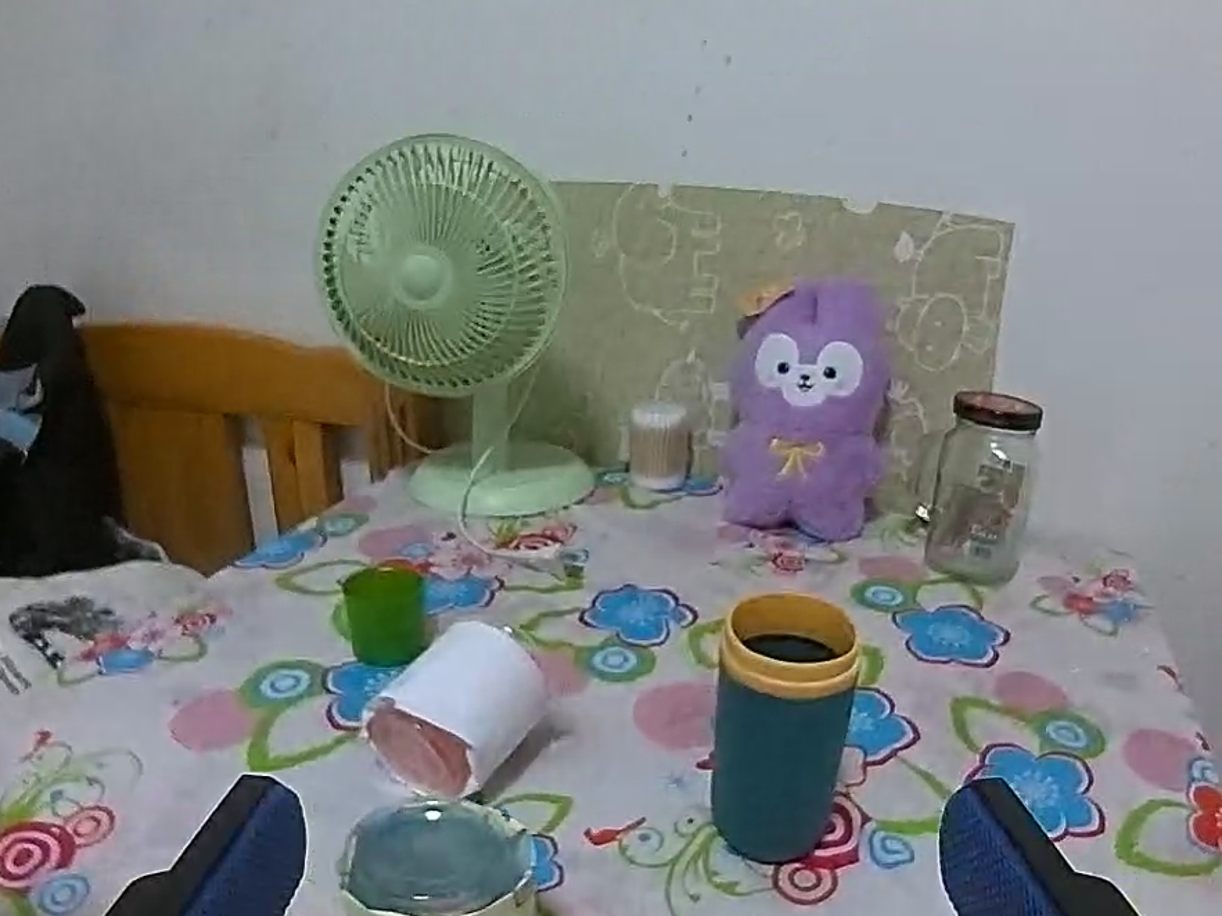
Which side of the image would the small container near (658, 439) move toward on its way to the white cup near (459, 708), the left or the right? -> left
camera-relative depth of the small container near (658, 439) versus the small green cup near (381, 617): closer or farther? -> farther
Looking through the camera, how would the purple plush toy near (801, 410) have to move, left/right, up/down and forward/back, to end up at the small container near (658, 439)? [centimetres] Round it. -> 11 centimeters left, 1 centimeter down, 11 centimeters forward
